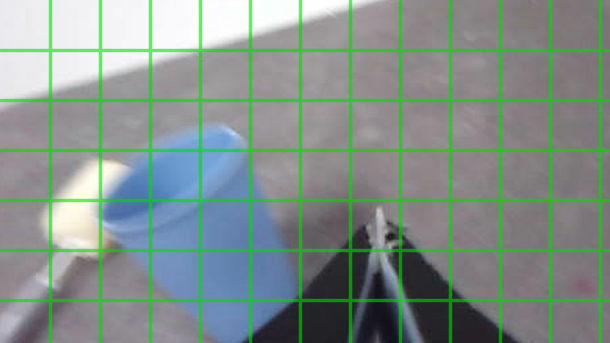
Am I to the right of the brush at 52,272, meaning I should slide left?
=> Yes
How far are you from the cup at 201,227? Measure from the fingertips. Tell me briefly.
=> That's about 18.5 cm.
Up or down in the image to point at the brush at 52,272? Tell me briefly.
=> That's a move down.
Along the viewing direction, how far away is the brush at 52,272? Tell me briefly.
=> About 45.9 cm.
